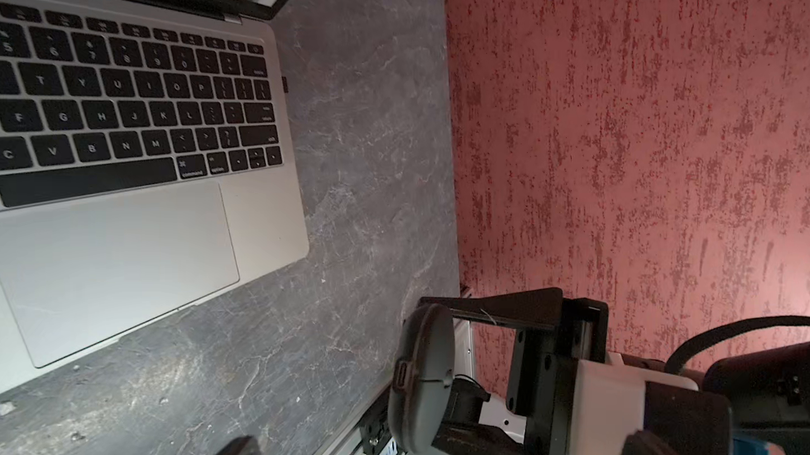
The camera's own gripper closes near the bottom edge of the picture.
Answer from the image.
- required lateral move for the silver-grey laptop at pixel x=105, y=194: left
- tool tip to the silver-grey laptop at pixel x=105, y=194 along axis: 0.17 meters
